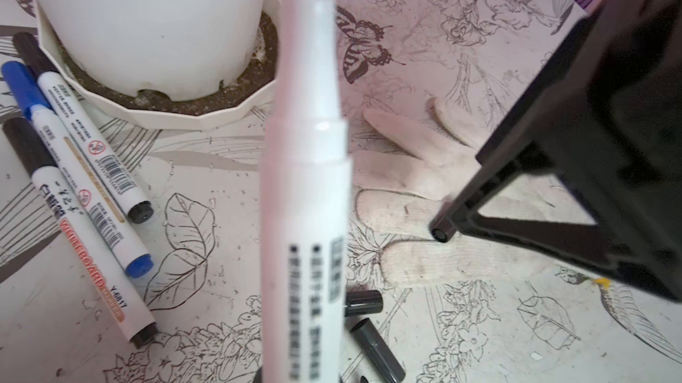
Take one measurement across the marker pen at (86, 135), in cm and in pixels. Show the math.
Actual span ≈ 13.9 cm
Edge pixels: (15, 34), (146, 220)
Span in the image = √((146 - 15)² + (220 - 34)²) = 228 px
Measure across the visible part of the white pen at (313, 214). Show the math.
Actual span ≈ 1.2 cm
Edge pixels: (261, 214), (348, 214)
Span in the image = 348 - 261 = 87 px
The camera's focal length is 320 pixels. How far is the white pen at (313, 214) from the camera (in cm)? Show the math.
Distance = focal length · actual span / span in the image = 320 · 1.2 / 87 = 4.4 cm
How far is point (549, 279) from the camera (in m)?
0.235
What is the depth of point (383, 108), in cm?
26.2
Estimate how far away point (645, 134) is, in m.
0.064
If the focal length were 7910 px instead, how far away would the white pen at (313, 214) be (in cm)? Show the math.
Distance = focal length · actual span / span in the image = 7910 · 1.2 / 87 = 109.1 cm
